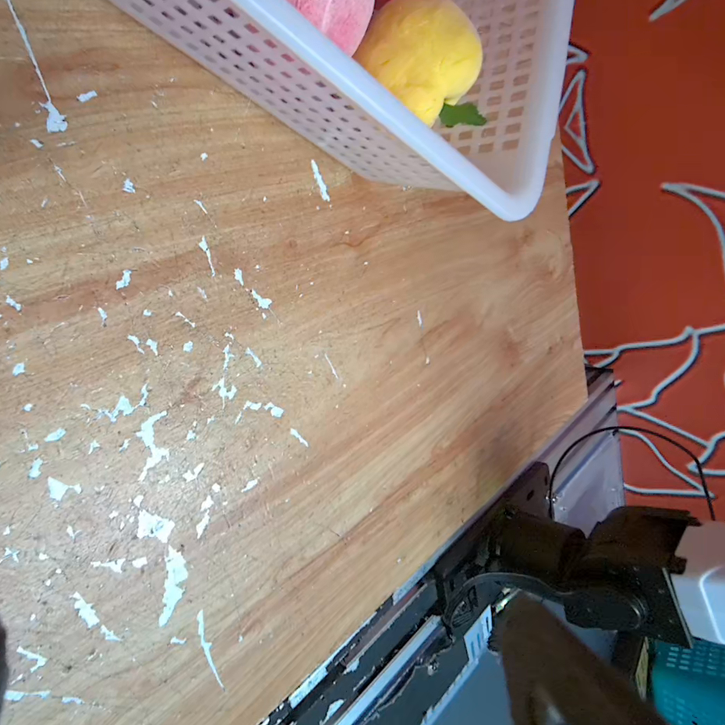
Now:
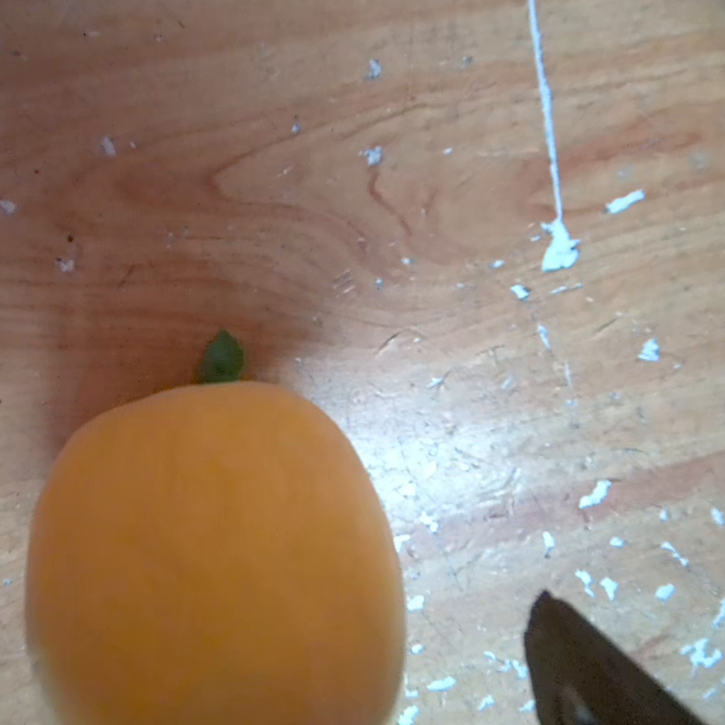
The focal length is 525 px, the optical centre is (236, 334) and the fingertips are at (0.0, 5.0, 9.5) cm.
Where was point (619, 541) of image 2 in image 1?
[149, 312]
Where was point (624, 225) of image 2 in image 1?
[91, 110]
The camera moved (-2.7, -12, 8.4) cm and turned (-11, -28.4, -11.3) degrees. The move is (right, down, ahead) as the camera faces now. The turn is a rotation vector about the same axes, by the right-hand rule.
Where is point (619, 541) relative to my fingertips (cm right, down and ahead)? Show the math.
Same point in image 1: (149, 312)
Lens distortion: small
Corrected for the turn = (149, 312) rotated by (11, 28.4, 11.3) degrees = (435, 213)
Disparity in y = 213 − 541 = -328 px
Pixels from centre = 213 − 334 = -121 px
Depth = (focal length × move down − pixels from centre × move ahead) ÷ disparity = (525 × (-12) − (-121) × 8.4) ÷ (-328) = (-6300 − (-1016.4)) ÷ (-328) = -5283.6 ÷ (-328) = 16.1 cm
Right of the camera ≈ 11.8 cm
Down from the camera ≈ 6.0 cm
From the fingertips = (right, down, depth) − fingertips = (11.8, 6.0, 16.1) − (0.0, 5.0, 9.5) = (11.8, 1.0, 6.6) cm
If I closed now, would that point be between the fingertips? no
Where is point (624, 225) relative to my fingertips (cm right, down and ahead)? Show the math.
Same point in image 1: (91, 110)
Lens distortion: small
Corrected for the turn = (91, 110) rotated by (11, 28.4, 11.3) degrees = (419, -26)
Disparity in y = -26 − 225 = -251 px
Pixels from centre = -26 − 334 = -360 px
Depth = (focal length × move down − pixels from centre × move ahead) ÷ disparity = (525 × (-12) − (-360) × 8.4) ÷ (-251) = (-6300 − (-3024)) ÷ (-251) = -3276 ÷ (-251) = 13.1 cm
Right of the camera ≈ 9.7 cm
Down from the camera ≈ -2.5 cm
From the fingertips = (right, down, depth) − fingertips = (9.7, -2.5, 13.1) − (0.0, 5.0, 9.5) = (9.7, -7.5, 3.6) cm
If I closed now, would that point be between the fingertips? no
